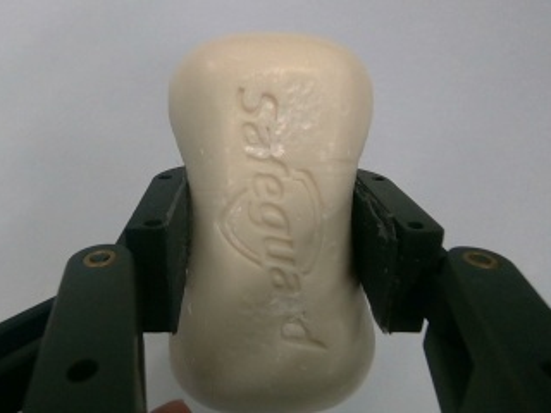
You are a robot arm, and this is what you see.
**Question:** please estimate depth for the point at (x=117, y=214)
Answer in centimetres. Digits only.
**Answer:** 16.1

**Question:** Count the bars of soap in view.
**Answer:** There is one bar of soap.

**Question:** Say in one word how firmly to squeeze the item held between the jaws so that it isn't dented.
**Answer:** Gently

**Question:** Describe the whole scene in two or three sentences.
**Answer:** A cream-colored bar of soap embossed with the word "Safeguard" sits between two dark gripper jaws, which meet it at its narrow middle. The background is a plain pale grey surface. A small reddish object just peeks in at the bottom edge.

